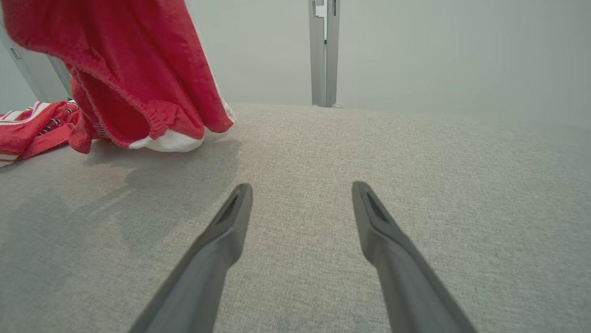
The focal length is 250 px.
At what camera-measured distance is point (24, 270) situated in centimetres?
19.5

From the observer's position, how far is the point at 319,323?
5.96 inches

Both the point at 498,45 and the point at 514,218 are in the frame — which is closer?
the point at 514,218

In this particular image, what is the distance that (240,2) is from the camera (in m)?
0.65

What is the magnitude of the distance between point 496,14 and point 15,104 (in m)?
1.44

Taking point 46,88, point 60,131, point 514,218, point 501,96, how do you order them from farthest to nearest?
1. point 46,88
2. point 501,96
3. point 60,131
4. point 514,218

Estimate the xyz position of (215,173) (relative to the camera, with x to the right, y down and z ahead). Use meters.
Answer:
(-0.086, 0.008, 0.269)

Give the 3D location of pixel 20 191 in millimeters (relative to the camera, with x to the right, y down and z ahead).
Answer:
(-325, 29, 277)

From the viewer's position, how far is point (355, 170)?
0.26 metres

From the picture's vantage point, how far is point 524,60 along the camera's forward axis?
1.829 feet

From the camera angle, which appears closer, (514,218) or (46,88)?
(514,218)

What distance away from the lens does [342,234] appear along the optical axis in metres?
0.20

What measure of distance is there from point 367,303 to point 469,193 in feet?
0.48

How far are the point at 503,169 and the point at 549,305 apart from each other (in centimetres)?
14.5

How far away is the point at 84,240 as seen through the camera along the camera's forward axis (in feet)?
0.69

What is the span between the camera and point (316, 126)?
35.4cm

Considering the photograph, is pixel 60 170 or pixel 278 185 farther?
pixel 60 170

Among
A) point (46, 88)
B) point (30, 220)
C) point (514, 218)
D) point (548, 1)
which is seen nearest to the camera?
point (514, 218)

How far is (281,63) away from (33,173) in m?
0.59

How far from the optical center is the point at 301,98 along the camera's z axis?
2.486ft

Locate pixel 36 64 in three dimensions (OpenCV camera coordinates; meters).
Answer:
(-0.942, -0.371, 0.860)

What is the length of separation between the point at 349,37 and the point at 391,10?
110 mm
